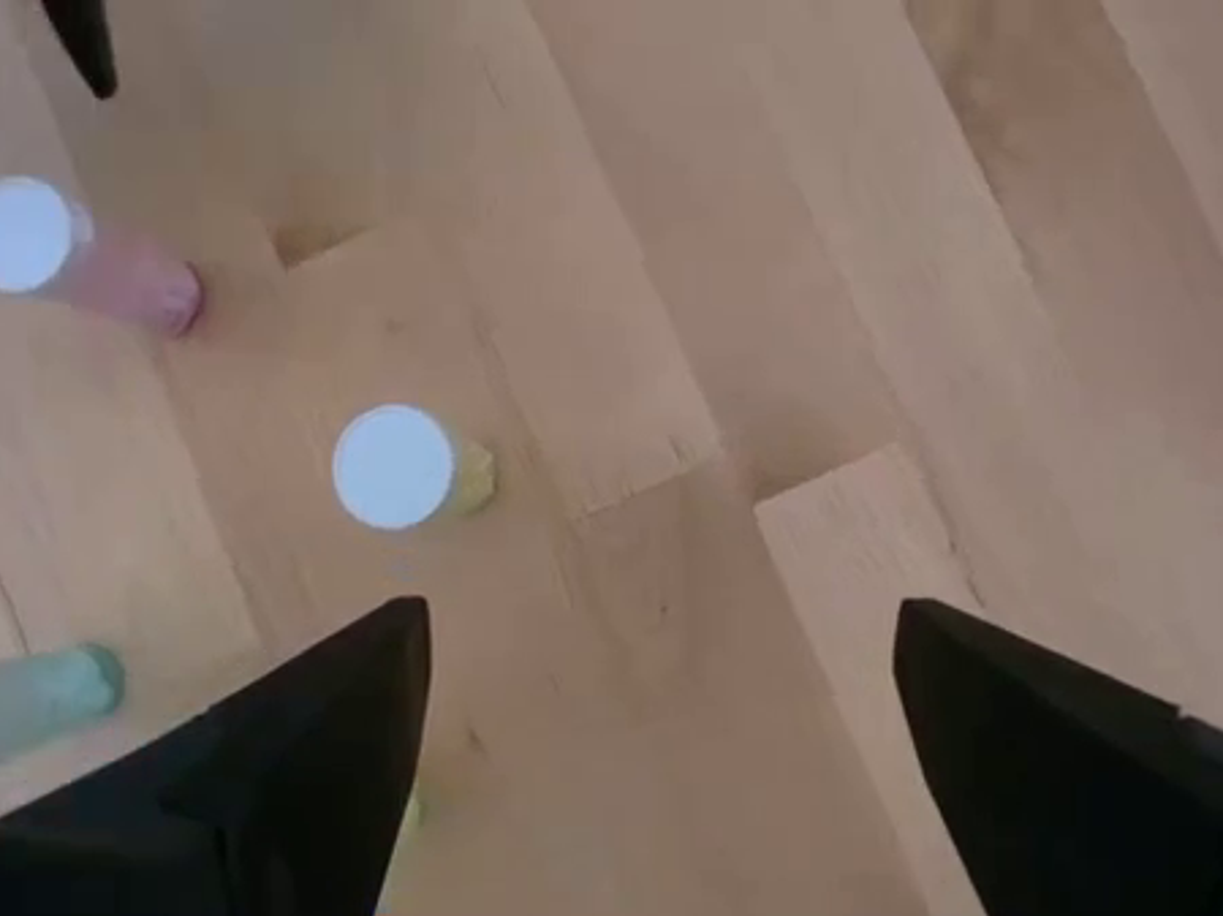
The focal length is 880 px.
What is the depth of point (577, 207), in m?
0.246
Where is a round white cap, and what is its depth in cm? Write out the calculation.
Position in the image: (395, 447)
Edges: (395, 406), (395, 528)
Size in pixels = 528 - 406 = 122 px
Physical size ~ 2.6 cm
Depth = focal length * physical size / size in pixels = 880 * 2.6 / 122 = 18.8 cm
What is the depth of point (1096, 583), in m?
0.231
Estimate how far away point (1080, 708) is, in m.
0.076
